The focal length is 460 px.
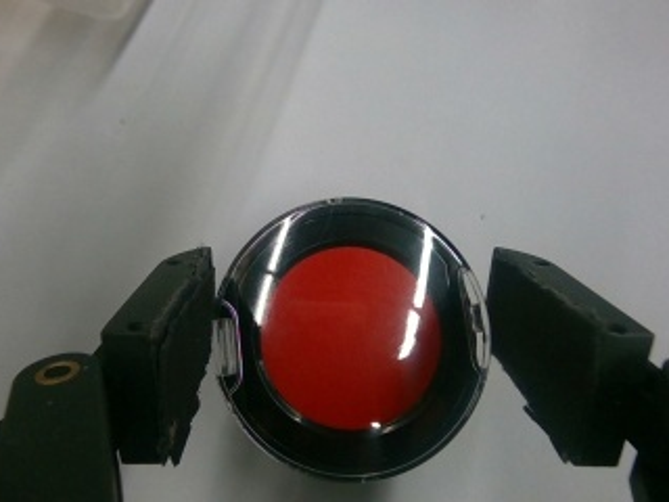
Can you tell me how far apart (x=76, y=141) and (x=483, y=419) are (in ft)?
0.518

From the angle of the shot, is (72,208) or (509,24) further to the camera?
(509,24)

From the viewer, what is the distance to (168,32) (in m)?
0.170

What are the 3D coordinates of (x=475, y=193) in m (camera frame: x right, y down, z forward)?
(0.049, -0.020, 0.160)

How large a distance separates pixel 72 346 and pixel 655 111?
225 millimetres

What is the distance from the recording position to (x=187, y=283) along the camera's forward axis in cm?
8.1

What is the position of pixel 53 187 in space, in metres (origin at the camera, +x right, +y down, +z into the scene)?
(-0.092, -0.021, 0.143)

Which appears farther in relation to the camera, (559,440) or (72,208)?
(72,208)

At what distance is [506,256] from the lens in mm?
98

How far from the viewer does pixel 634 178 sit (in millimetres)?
171

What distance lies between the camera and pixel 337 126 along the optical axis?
0.536 feet

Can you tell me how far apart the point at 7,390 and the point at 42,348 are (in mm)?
14

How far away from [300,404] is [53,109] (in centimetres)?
13.8

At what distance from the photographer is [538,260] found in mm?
96

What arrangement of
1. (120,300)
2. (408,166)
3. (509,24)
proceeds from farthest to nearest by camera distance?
(509,24) → (408,166) → (120,300)

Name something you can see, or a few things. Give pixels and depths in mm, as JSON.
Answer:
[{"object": "round red-topped disc", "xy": [343, 339], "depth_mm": 87}]

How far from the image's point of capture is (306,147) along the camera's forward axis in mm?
159

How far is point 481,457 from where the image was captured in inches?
5.16
